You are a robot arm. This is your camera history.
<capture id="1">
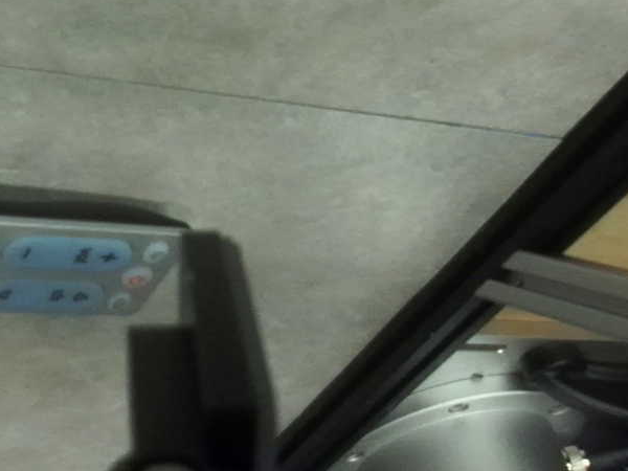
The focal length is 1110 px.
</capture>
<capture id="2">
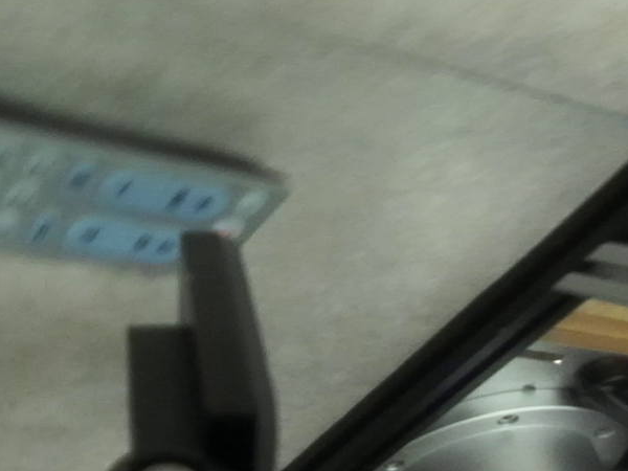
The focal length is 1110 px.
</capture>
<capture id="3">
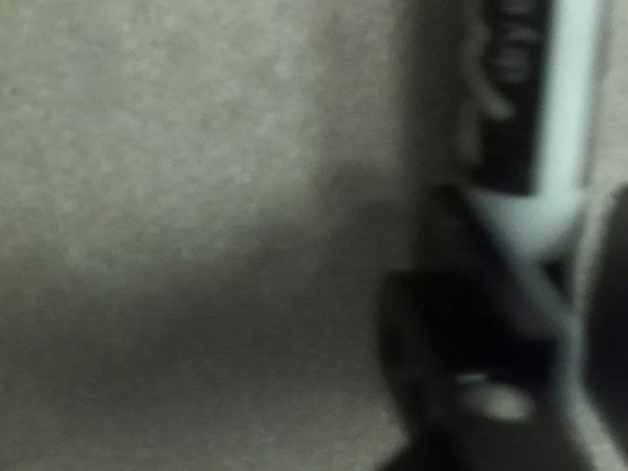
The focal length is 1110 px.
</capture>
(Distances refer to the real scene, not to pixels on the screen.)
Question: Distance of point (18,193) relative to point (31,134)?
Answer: approximately 1.0 centimetres

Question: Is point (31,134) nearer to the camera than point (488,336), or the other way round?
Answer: point (488,336)

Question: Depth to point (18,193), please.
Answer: approximately 16.4 centimetres

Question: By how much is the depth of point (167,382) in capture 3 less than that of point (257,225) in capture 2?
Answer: 17.0 centimetres

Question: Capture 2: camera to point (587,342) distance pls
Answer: approximately 48.4 centimetres

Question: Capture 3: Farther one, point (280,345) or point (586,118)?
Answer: point (280,345)

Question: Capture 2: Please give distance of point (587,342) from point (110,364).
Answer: approximately 19.6 centimetres

